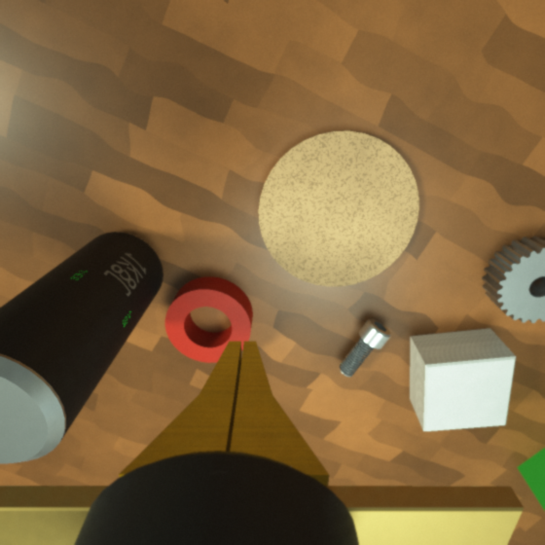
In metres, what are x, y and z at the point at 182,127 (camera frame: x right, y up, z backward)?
(-0.052, 0.084, -0.219)

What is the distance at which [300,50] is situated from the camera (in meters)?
0.202

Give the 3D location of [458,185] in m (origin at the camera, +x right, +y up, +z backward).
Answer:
(0.112, 0.052, -0.229)

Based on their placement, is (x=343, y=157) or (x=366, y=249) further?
(x=366, y=249)

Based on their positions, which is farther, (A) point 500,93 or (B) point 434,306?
(B) point 434,306

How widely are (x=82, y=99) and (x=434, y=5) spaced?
194 millimetres

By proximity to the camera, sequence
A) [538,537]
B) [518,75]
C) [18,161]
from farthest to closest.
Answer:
[538,537], [18,161], [518,75]

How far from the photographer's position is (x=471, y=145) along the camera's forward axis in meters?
0.219

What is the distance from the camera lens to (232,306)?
24.5cm

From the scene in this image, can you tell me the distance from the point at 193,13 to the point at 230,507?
220mm

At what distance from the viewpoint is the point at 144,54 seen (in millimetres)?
205

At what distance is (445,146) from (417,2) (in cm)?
7.4

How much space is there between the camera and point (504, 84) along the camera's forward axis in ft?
0.675

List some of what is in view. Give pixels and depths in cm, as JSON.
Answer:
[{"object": "gear", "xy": [517, 278], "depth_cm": 23.0}, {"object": "can", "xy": [68, 338], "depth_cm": 15.1}, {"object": "bolt", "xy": [365, 345], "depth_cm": 26.1}, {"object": "coaster", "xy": [339, 208], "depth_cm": 23.2}, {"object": "block", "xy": [460, 380], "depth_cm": 24.5}]

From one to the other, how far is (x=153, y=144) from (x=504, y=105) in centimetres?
19.9

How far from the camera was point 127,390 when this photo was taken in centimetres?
30.1

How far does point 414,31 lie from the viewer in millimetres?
197

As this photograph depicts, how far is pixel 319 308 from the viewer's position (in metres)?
0.266
